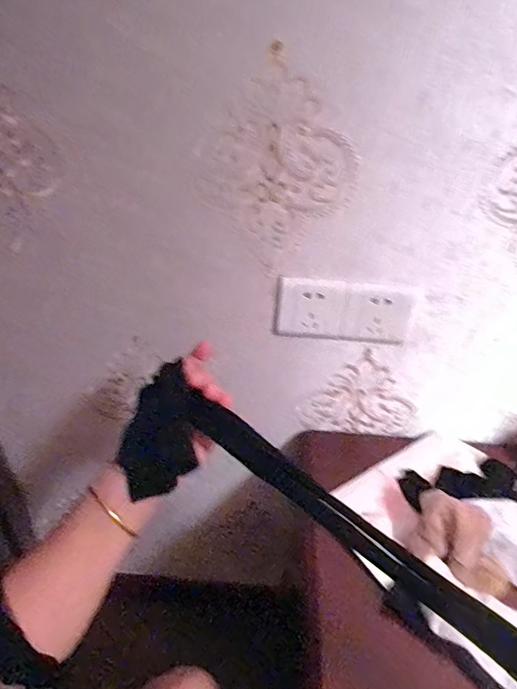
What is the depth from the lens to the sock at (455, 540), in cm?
51.6
